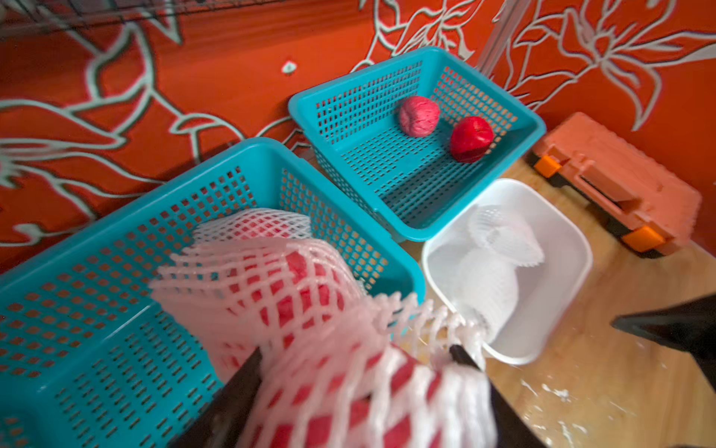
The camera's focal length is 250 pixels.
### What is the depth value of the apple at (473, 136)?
44.5 centimetres

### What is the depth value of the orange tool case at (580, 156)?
47.0 centimetres

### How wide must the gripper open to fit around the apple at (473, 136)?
6.9 centimetres

